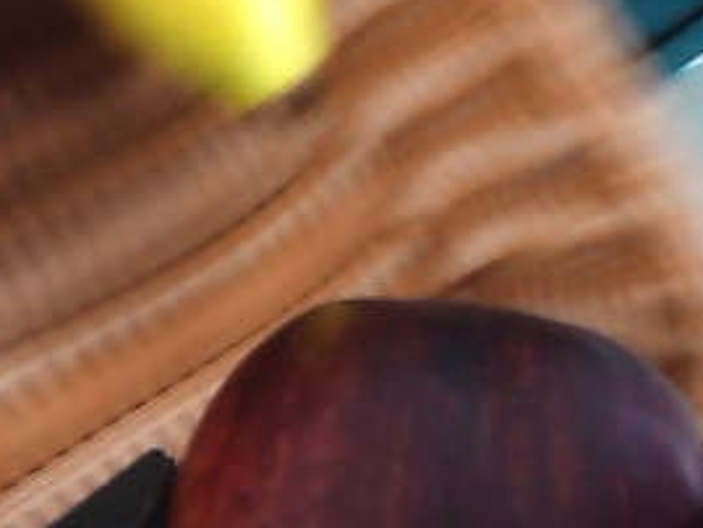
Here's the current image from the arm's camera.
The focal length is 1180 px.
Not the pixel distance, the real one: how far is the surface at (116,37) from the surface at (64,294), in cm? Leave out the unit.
5.1
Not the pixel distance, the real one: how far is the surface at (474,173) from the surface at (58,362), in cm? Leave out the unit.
8.7
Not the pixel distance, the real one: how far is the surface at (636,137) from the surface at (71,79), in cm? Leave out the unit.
10.8
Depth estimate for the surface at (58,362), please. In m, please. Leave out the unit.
0.232
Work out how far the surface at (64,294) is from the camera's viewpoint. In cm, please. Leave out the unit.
23.2
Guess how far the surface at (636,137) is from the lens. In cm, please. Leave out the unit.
21.1
